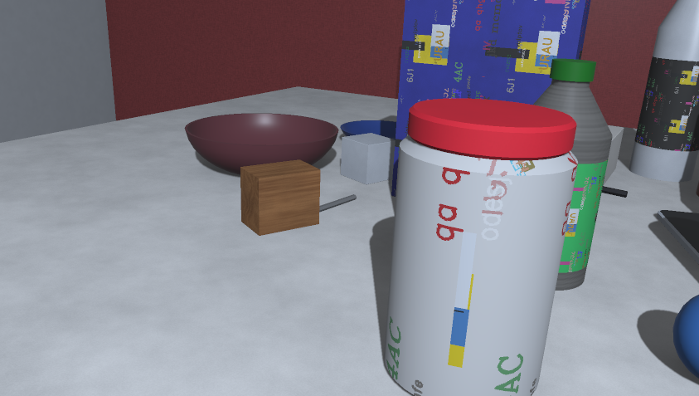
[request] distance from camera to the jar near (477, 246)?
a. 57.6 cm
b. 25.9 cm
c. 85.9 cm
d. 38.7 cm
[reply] b.
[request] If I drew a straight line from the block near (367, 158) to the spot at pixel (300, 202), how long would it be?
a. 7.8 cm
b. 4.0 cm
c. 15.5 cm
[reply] c.
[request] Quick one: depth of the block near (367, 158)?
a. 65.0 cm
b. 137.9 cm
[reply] a.
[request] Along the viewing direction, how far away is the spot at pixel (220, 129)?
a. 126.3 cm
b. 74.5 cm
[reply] b.
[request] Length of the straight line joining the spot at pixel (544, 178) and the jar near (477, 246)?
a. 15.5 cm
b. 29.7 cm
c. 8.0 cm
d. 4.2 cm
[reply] d.
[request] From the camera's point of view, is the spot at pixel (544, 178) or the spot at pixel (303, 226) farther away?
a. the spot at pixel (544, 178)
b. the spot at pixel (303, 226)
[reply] b.
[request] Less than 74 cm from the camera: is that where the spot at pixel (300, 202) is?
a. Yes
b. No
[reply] a.
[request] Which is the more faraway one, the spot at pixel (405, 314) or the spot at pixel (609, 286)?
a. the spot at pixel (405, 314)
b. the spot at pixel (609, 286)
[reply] b.
